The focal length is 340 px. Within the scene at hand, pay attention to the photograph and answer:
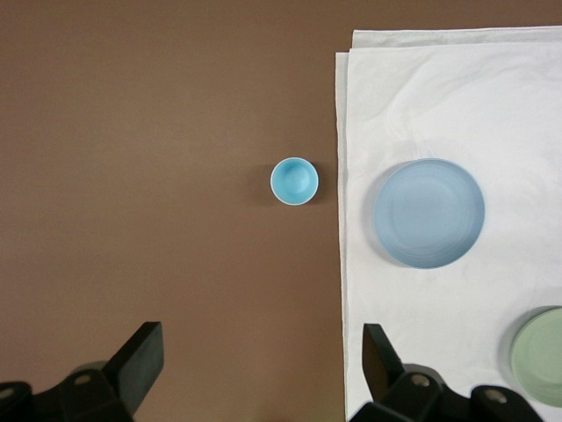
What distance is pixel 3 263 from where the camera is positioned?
2.199 feet

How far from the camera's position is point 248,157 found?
0.627m

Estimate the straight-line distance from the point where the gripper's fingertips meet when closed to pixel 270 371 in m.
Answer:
0.568

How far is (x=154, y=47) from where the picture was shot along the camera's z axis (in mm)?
608

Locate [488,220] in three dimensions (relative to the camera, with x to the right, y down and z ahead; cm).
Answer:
(37.5, 1.0, 61.9)

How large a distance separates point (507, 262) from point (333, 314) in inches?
13.32

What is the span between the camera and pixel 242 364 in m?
0.676

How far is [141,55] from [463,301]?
0.748 m

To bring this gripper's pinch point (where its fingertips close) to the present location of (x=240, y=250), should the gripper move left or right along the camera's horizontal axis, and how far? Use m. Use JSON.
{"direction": "left", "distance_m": 0.073}

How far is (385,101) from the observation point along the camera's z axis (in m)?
0.601

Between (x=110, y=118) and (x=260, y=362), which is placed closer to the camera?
(x=110, y=118)

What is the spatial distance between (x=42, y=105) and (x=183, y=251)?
377mm

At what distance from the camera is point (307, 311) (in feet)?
2.156

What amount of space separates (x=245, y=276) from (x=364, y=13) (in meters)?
0.518

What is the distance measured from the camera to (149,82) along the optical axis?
61.6cm

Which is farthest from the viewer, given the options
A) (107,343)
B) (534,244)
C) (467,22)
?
(107,343)

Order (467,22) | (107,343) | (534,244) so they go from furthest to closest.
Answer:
(107,343) → (534,244) → (467,22)

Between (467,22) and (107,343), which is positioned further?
(107,343)

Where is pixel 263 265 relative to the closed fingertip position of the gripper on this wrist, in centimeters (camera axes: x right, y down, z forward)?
(-2.8, 3.3, 48.6)

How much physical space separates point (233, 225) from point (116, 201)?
229 mm

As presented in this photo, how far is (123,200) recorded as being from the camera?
25.42 inches

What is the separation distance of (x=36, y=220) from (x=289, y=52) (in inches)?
22.76

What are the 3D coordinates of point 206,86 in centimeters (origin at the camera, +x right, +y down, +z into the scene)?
(-13.9, -23.1, 61.3)

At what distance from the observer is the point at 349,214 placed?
63.0 cm

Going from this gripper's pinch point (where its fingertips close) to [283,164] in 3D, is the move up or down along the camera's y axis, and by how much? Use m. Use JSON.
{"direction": "up", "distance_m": 0.150}

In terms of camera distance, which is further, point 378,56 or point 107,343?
point 107,343

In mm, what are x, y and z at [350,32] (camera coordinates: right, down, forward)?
(117, -317, 590)
